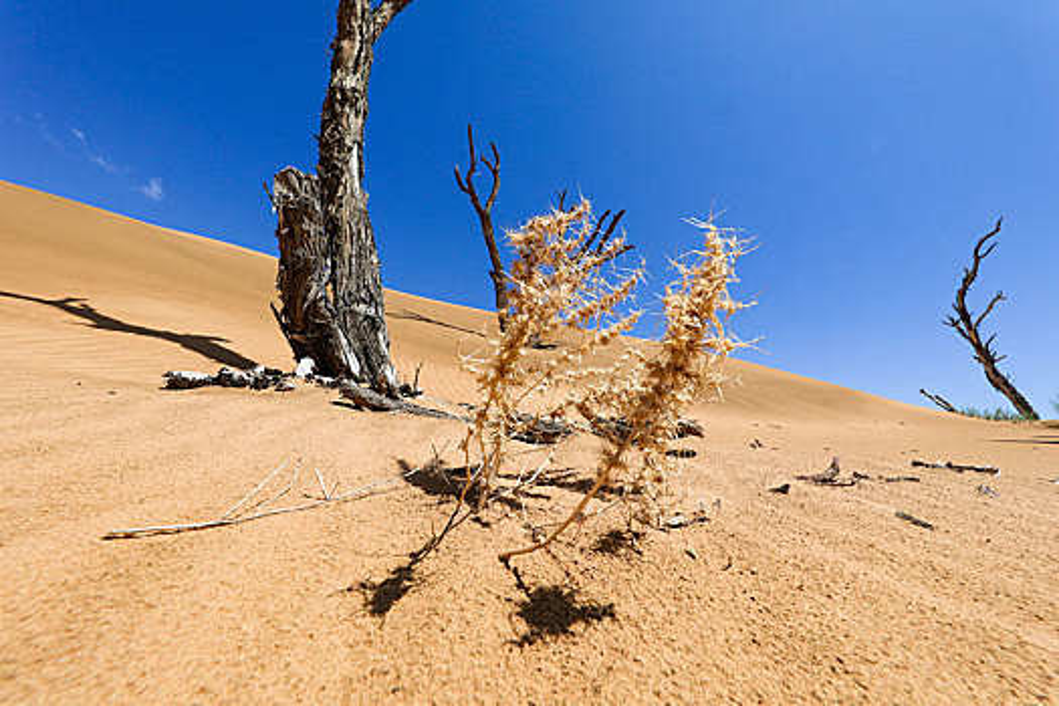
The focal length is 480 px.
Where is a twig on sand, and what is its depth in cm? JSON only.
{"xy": [261, 513], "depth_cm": 50.1}
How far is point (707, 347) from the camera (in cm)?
41.5
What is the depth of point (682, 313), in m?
0.409
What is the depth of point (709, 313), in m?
0.405
